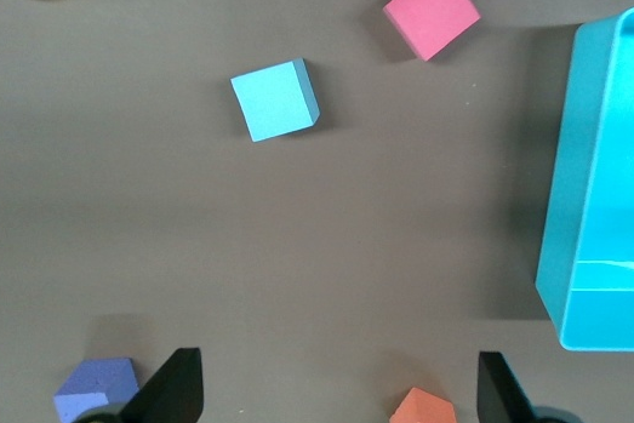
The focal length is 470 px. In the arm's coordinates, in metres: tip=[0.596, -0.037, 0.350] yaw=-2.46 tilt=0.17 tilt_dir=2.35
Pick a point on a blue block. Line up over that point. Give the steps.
Blue block: at (276, 97)
Spot straight below the gripper: (355, 153)
Gap right in the image ≈ -0.067 m
Gap up in the image ≈ 0.066 m
Image right, in the arm's axes = (cos(yaw), sin(yaw)) = (cos(-2.46), sin(-2.46)) = (-0.777, -0.630)
Image up, in the arm's axes = (-sin(yaw), cos(yaw)) = (0.630, -0.777)
Move = gap right × image right + gap up × image up = -0.067 × (-0.777, -0.630) + 0.066 × (0.630, -0.777) = (0.094, -0.009) m
Target = tip + move = (0.596, -0.037) + (0.094, -0.009) = (0.690, -0.046) m
Length of the move = √(0.094² + (-0.009)²) = 0.094 m
Lined up already (within 0.02 m)? 0.094 ≥ 0.02, so no
